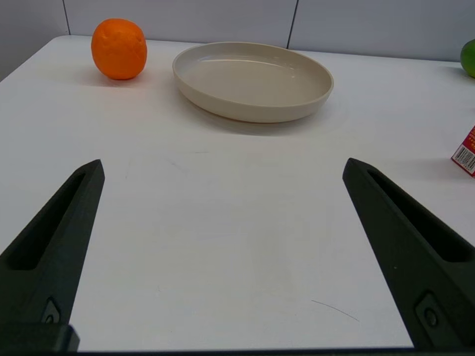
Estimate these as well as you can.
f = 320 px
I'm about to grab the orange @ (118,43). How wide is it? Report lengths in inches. 2.8
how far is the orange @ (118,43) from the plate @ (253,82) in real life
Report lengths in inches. 7.4
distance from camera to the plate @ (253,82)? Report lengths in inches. 17.9
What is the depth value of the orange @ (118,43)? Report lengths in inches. 15.9
